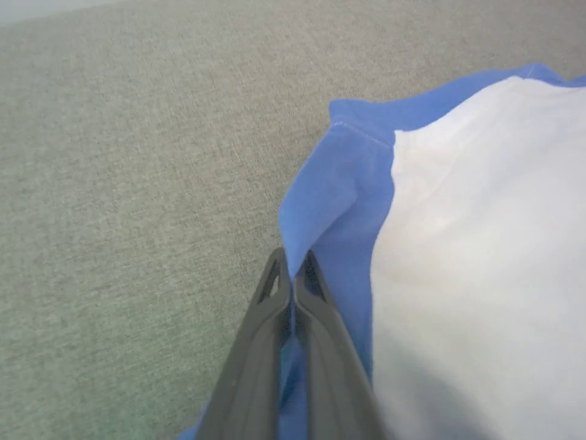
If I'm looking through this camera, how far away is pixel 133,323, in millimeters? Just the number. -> 110
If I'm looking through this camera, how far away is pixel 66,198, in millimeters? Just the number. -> 131
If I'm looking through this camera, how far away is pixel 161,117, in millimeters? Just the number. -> 158
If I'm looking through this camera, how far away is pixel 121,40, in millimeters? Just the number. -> 192
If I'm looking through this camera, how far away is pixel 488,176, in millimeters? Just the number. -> 137
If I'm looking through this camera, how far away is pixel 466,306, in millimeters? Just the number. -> 114
